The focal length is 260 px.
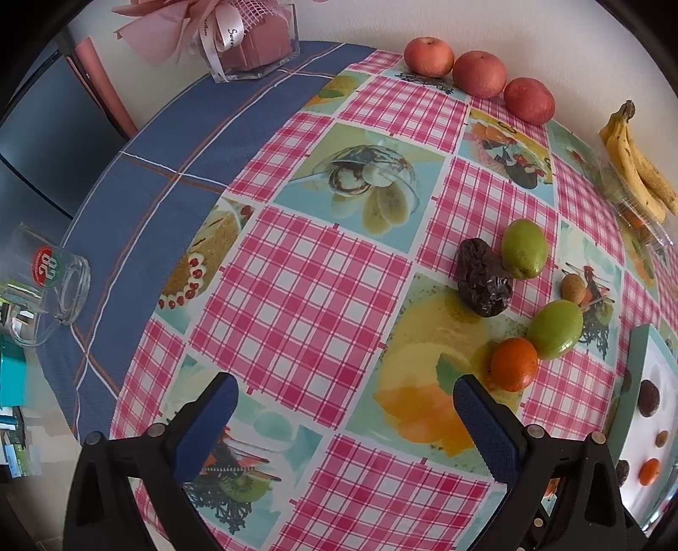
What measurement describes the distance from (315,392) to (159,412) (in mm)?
127

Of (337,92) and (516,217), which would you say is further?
(337,92)

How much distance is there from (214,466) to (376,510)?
0.12 metres

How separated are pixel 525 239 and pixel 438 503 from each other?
0.19 metres

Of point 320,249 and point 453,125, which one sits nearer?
point 320,249

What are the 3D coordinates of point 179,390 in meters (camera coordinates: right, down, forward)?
(-0.121, 0.068, 0.155)

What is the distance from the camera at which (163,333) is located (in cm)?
16.8

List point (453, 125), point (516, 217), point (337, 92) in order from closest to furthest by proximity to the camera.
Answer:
point (516, 217)
point (453, 125)
point (337, 92)

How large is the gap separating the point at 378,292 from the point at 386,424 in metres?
0.09

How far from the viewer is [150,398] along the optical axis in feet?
0.50

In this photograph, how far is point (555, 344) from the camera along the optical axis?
0.424 ft

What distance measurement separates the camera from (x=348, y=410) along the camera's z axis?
0.15 metres

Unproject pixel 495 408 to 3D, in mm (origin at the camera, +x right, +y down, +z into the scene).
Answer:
(54, 39, 75)

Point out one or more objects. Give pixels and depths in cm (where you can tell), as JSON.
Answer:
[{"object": "glass mug", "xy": [55, 279]}, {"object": "pink bow", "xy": [231, 27]}, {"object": "loose tangerine", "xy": [513, 363], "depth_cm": 13.0}]

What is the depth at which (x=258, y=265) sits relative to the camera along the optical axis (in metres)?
0.18

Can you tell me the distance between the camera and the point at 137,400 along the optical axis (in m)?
0.15

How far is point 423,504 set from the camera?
0.13 m

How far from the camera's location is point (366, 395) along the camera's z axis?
15.4cm
